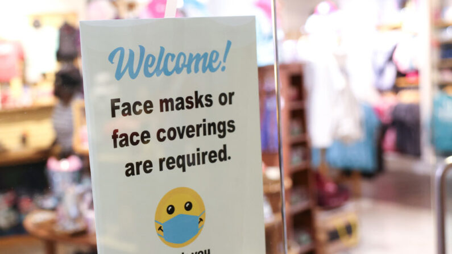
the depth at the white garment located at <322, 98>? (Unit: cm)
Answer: Roughly 458.2 centimetres.
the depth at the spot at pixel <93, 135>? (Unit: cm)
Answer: Roughly 146.3 centimetres.
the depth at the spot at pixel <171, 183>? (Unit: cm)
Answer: Roughly 154.5 centimetres.
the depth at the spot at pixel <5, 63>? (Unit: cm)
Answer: Roughly 239.6 centimetres.
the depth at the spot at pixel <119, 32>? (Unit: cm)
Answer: Roughly 147.5 centimetres.
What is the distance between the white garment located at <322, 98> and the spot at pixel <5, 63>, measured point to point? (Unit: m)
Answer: Roughly 2.573 metres.
